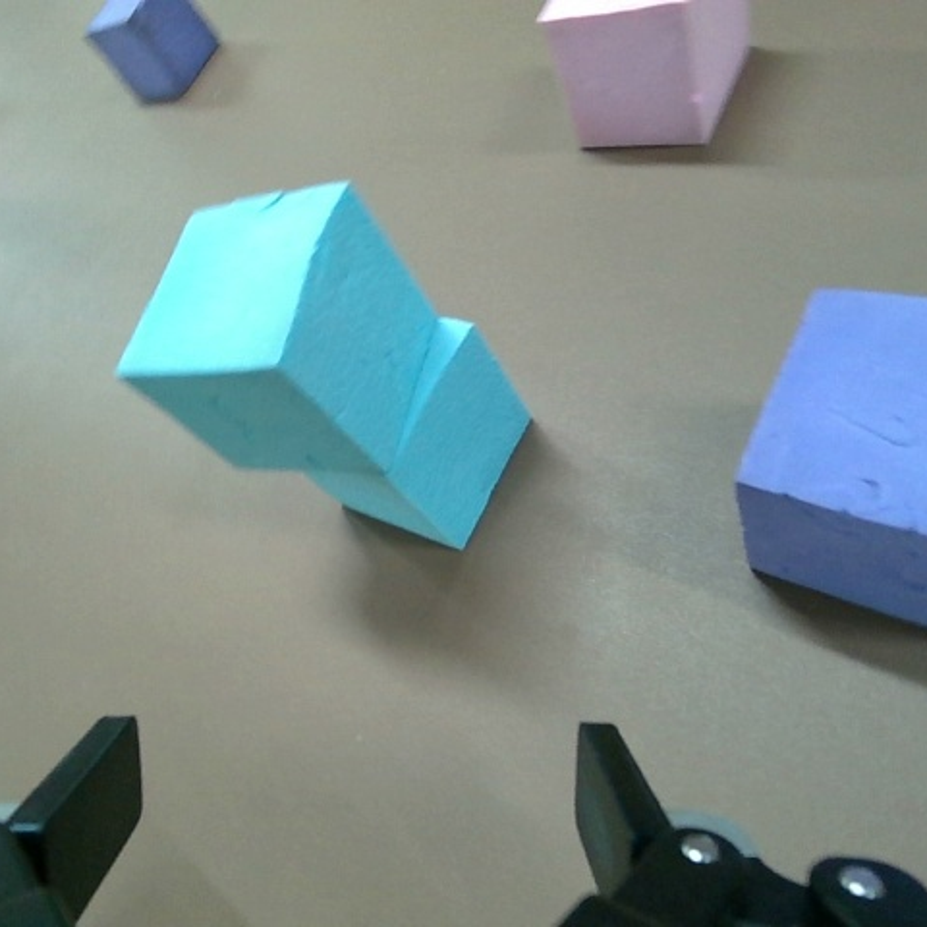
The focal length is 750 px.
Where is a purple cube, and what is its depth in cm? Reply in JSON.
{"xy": [883, 468], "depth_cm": 16.3}
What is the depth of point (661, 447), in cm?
25.8
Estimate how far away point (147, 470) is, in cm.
37.9
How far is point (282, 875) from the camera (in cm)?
24.4
